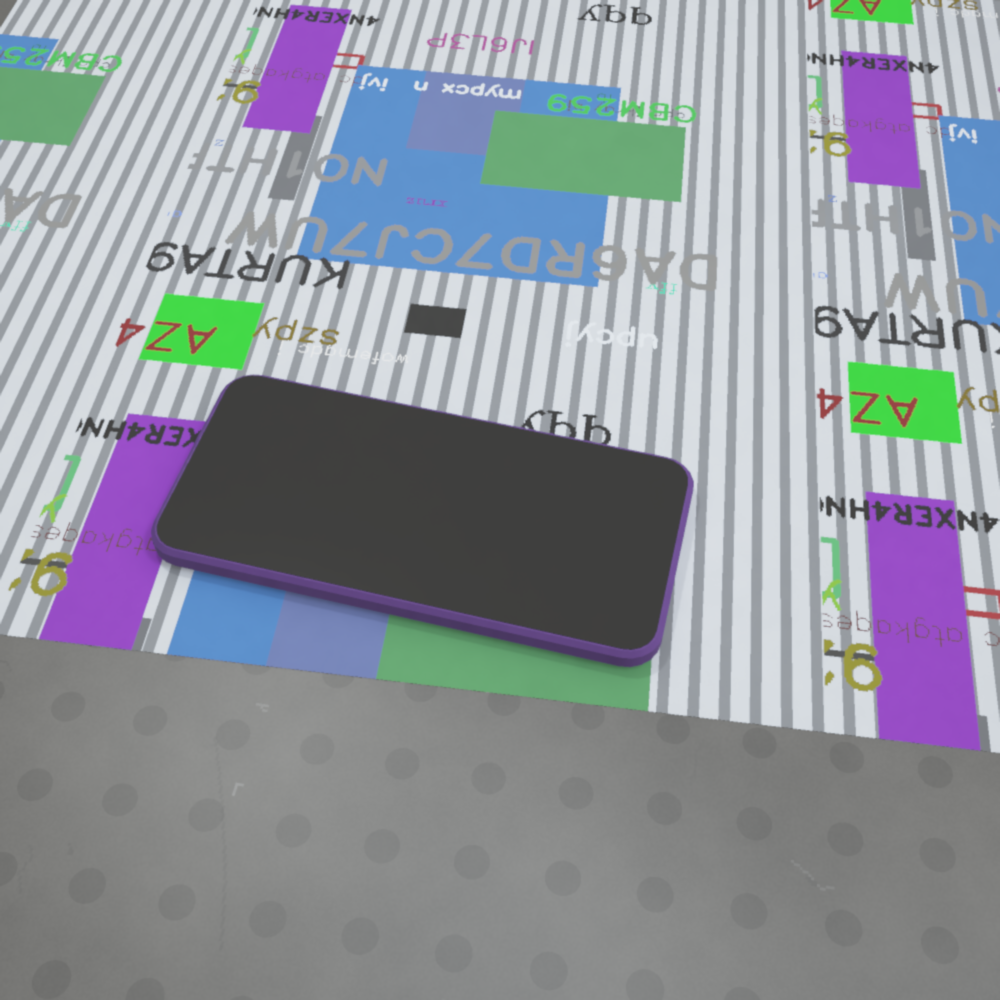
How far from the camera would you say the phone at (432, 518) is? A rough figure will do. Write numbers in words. forty centimetres
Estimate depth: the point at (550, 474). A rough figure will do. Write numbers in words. forty-one centimetres
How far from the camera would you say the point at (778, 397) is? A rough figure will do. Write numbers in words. forty-four centimetres
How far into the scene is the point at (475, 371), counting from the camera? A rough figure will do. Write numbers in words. forty-five centimetres
